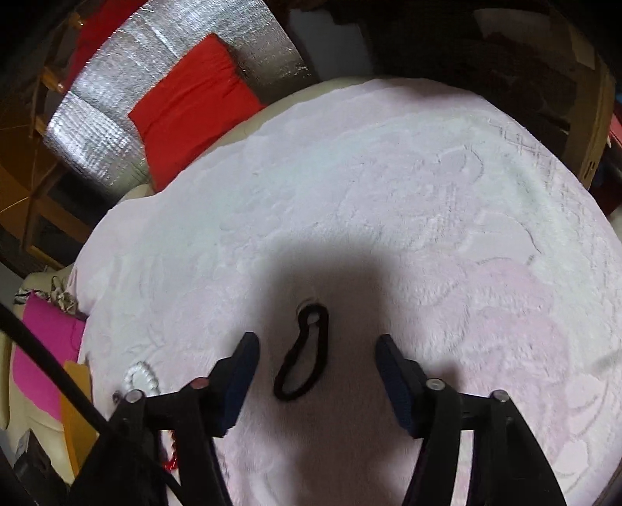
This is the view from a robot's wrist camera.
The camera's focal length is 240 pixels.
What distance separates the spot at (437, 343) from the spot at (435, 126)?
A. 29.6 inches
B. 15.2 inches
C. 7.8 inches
C.

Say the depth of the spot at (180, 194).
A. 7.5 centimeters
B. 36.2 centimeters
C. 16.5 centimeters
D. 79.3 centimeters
B.

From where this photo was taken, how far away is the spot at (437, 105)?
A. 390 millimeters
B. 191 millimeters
B.

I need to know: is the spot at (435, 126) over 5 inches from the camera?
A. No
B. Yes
B.

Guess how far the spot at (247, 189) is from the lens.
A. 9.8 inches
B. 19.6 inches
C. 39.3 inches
A.

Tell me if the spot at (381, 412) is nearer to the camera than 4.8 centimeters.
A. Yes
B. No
B.

